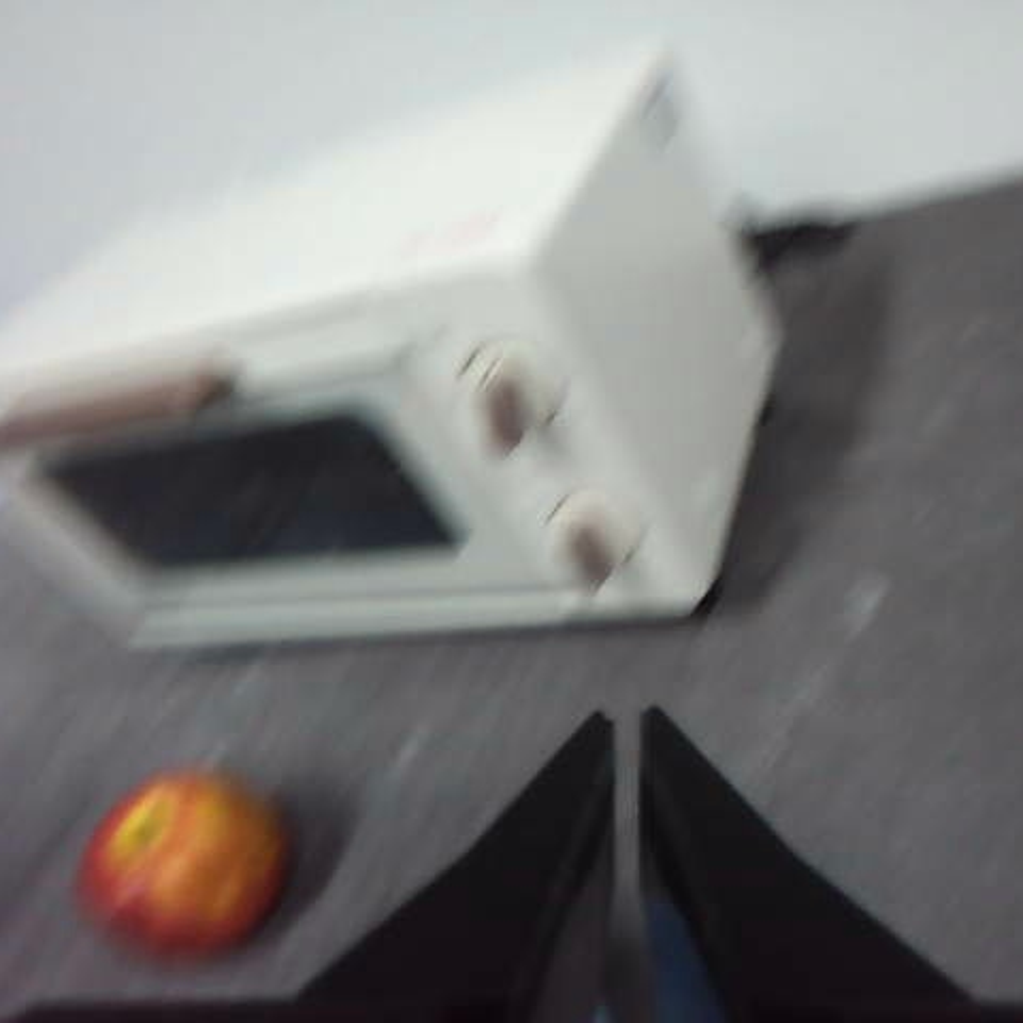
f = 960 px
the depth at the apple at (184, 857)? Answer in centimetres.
36.9 centimetres.
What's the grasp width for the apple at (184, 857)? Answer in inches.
3.0 inches.
